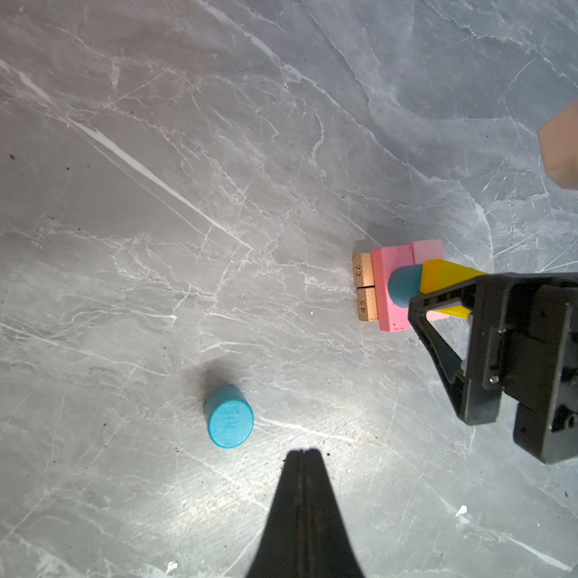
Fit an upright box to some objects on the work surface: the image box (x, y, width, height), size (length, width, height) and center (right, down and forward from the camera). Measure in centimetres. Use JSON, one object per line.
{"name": "wooden block", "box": [353, 253, 22, 35], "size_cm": [2.4, 1.1, 1.6], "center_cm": [5.8, -1.4, 25.9]}

